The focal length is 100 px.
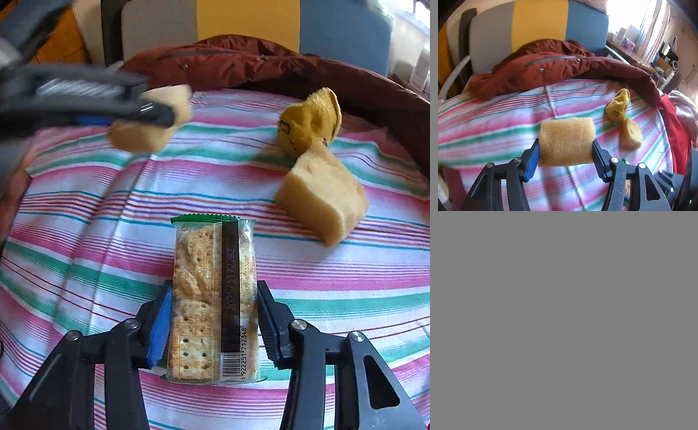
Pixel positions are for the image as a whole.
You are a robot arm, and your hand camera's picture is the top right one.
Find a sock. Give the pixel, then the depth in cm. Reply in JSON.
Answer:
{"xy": [618, 106], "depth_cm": 19.2}

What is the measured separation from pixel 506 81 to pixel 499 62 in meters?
0.598

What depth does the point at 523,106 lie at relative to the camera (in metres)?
0.201

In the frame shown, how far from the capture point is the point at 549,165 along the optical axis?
101 mm

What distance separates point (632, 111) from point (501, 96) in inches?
14.46

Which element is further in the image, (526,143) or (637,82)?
(637,82)

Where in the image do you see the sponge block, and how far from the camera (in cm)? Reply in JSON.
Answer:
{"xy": [566, 141], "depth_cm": 10.5}

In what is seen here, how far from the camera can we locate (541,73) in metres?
0.211

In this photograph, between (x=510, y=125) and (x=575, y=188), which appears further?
(x=510, y=125)

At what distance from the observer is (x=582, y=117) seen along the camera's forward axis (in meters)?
0.212

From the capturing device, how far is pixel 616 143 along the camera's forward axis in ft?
0.617

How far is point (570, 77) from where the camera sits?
260 mm

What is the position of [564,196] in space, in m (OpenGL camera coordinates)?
(-0.004, -0.142, -0.109)

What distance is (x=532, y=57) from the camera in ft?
0.614

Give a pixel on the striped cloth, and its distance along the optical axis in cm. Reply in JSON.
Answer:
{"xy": [502, 117], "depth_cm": 17.4}

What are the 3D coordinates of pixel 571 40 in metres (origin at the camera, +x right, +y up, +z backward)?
(0.030, 0.463, -0.608)

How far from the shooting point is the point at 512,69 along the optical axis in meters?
0.165

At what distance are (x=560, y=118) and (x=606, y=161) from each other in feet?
0.453

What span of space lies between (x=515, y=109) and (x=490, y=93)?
0.234ft

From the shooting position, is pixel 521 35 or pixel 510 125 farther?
pixel 521 35
